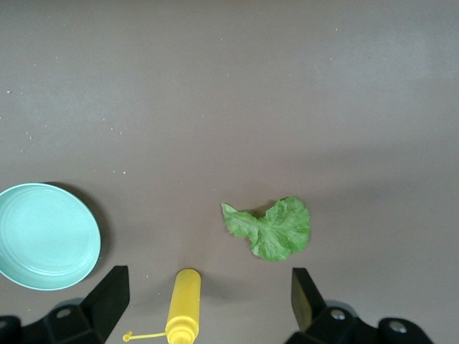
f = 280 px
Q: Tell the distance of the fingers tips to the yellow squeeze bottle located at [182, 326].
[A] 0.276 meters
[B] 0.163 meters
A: [A] 0.276 meters
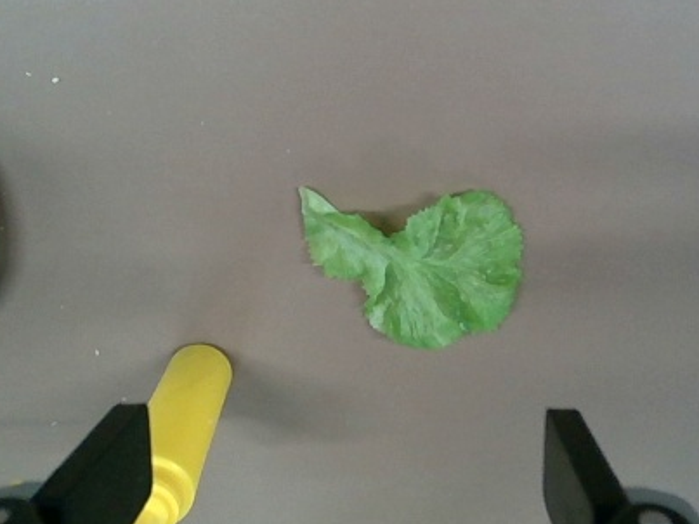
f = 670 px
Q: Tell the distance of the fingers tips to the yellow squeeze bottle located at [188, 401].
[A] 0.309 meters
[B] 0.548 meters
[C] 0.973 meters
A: [A] 0.309 meters
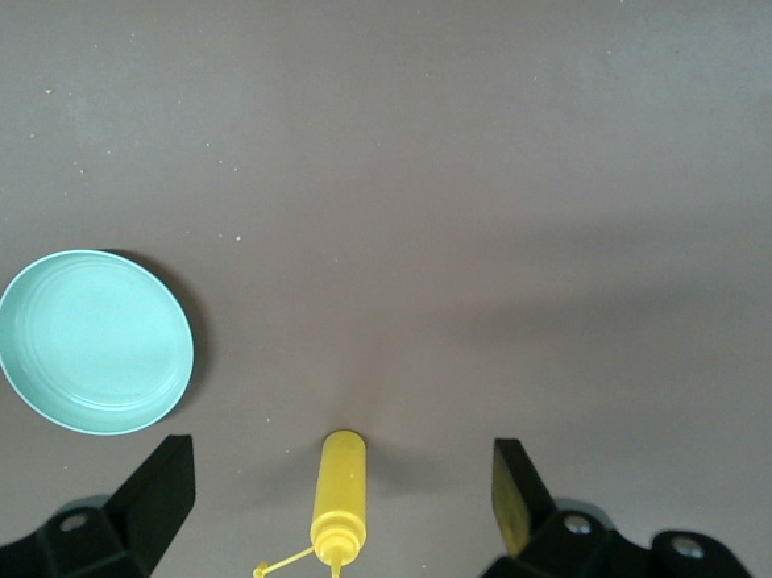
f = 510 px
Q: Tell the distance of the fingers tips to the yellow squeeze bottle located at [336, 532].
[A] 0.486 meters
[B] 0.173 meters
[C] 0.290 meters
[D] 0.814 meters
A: [C] 0.290 meters
